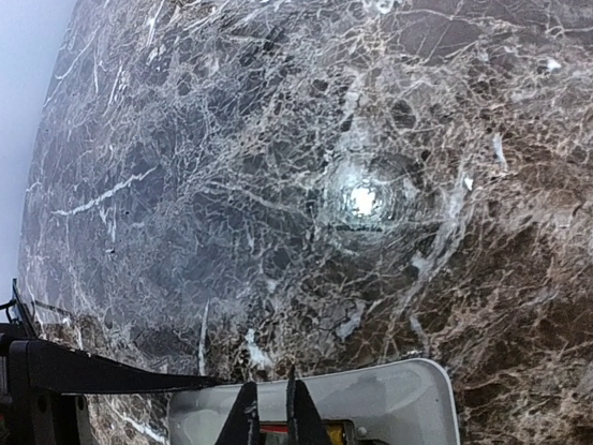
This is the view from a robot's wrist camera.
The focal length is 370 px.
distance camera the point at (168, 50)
around 225 mm
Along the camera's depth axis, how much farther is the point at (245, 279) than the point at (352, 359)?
around 36 mm
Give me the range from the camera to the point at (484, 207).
around 95 mm
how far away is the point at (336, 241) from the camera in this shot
around 126 mm
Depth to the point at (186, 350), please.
around 175 mm
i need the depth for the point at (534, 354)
around 81 mm
